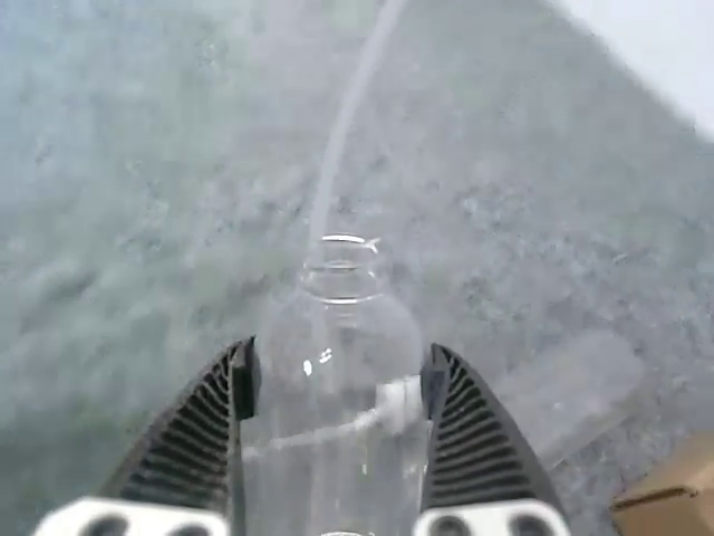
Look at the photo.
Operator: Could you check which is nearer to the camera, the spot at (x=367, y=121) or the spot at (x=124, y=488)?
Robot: The spot at (x=124, y=488)
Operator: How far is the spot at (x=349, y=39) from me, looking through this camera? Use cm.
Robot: 34.6 cm
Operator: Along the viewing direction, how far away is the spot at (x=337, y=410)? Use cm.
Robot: 19.7 cm
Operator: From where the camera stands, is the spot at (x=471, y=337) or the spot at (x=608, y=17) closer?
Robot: The spot at (x=471, y=337)
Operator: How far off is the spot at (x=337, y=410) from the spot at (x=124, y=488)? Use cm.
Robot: 12.3 cm
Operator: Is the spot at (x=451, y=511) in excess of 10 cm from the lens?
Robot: Nope
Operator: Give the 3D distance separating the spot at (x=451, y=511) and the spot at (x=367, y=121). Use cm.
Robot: 26.6 cm
